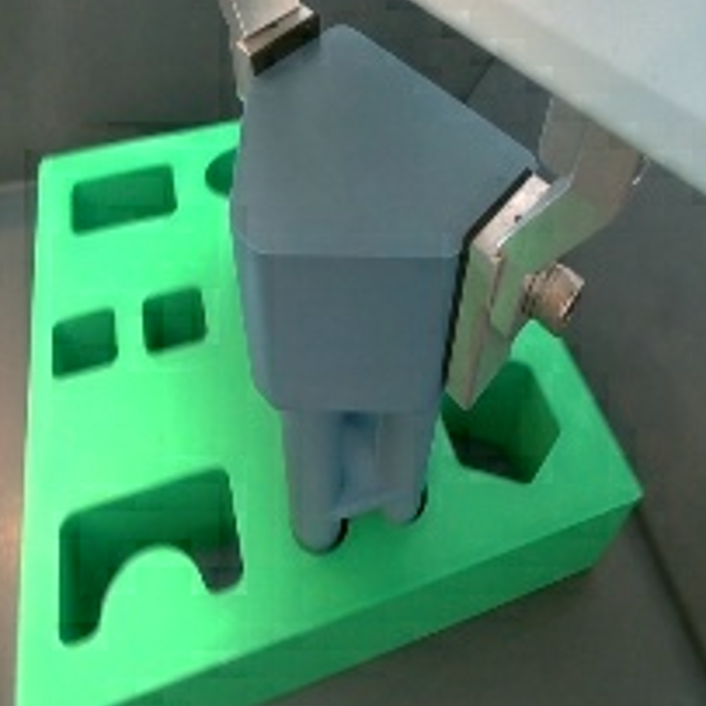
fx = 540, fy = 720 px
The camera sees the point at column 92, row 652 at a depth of 6.8 inches.
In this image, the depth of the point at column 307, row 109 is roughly 5.4 inches.
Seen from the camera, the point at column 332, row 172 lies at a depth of 4.9 inches.
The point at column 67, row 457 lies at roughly 8.2 inches from the camera.
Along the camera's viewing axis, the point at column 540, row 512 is 8.2 inches out.
